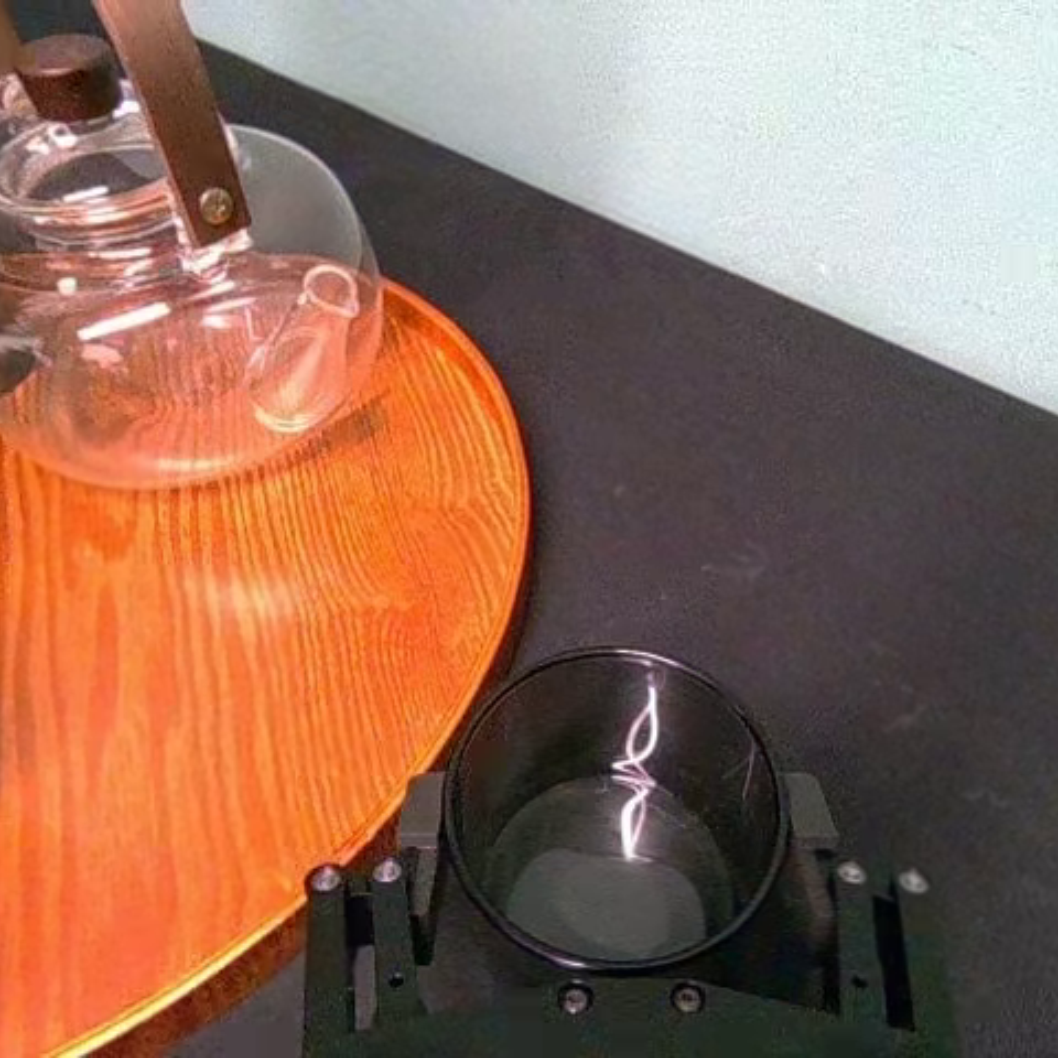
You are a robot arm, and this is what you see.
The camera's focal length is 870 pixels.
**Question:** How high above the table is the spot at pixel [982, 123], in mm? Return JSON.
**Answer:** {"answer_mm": 87}

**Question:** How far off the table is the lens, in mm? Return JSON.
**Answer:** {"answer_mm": 214}

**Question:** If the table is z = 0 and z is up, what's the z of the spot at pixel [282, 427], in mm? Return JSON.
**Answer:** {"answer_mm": 30}

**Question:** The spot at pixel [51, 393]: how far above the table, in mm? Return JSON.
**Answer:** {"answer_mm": 48}

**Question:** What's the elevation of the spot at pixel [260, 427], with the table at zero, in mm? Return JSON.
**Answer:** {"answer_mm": 32}

